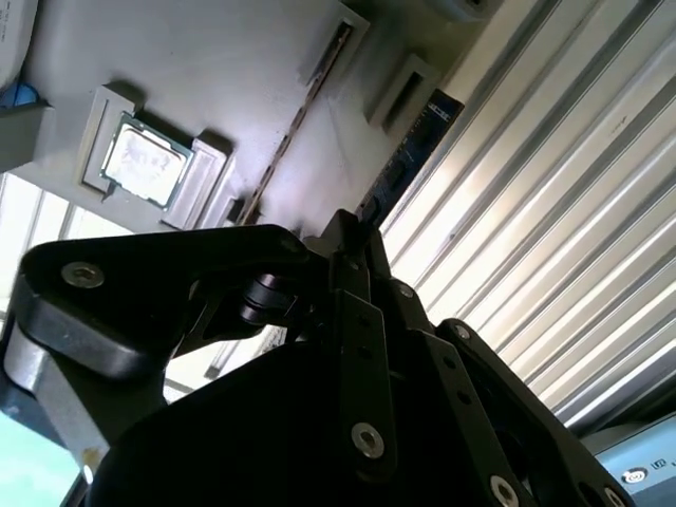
Measured from the camera, pixel (61,235) is 24.1 cm away.
Along the camera's viewing axis, pixel (658,437) is 27.4 cm out.
The depth at pixel (49,256) is 7.4 cm.
